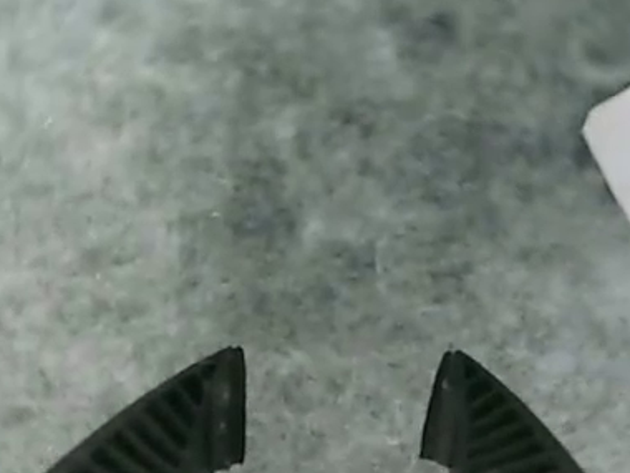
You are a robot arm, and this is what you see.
**Question:** i need the depth for pixel (461, 357)
Report lengths in inches. A rough figure will do. Don't use digits.
**Answer:** Five inches.

**Question:** Find the depth of pixel (494, 118). Report lengths in inches. A rough figure will do. Don't use digits.
**Answer:** Five inches.

**Question:** I'd like the distance from the camera to pixel (264, 77). Report lengths in inches. A rough figure will do. Don't use digits.
**Answer:** Five inches.

